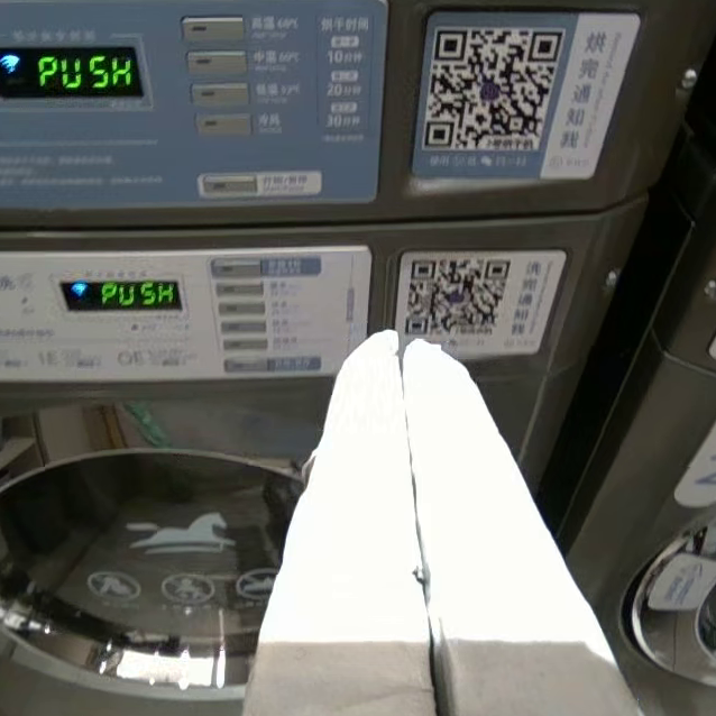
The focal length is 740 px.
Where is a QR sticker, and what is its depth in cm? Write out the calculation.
Position in the image: (494, 63)
Edges: (427, 86), (551, 92)
Size in the image = sqrt((551 - 427)^2 + (92 - 86)^2) = 124 px
Physical size ≈ 6.2 cm
Distance = focal length * physical size / size in the image = 740 * 6.2 / 124 = 37.0 cm
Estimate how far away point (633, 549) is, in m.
0.71
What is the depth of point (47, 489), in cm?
65.0
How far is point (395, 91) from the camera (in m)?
0.36
